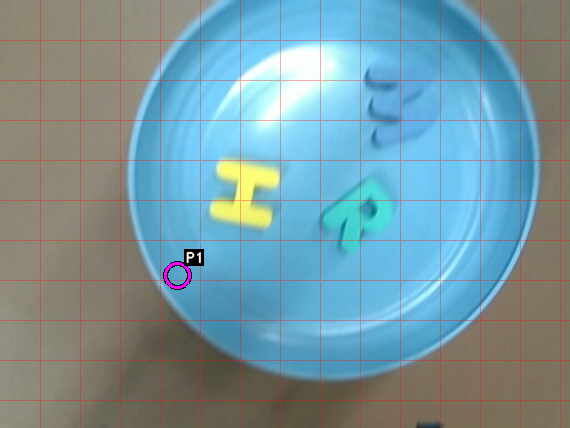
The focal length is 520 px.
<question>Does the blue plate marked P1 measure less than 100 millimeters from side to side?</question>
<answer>no</answer>
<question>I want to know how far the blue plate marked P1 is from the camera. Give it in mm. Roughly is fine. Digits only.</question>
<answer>258</answer>
